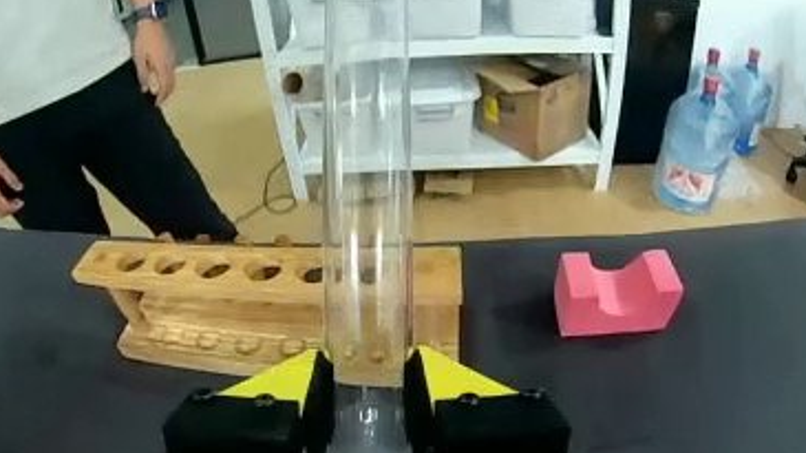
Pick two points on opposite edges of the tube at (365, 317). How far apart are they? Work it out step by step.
True span ~ 1.9 cm
Edges: (325, 317), (407, 317)
Span in the image = 407 - 325 = 82 px
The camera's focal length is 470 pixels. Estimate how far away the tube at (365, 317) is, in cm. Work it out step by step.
Distance from the camera = focal length * true span / span in the image = 470 * 1.9 / 82 = 10.9 cm
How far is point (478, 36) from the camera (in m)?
1.358
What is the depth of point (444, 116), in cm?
152.1
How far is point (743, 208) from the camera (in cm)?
138.1
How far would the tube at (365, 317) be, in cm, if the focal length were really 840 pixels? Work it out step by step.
Distance from the camera = focal length * true span / span in the image = 840 * 1.9 / 82 = 19.5 cm
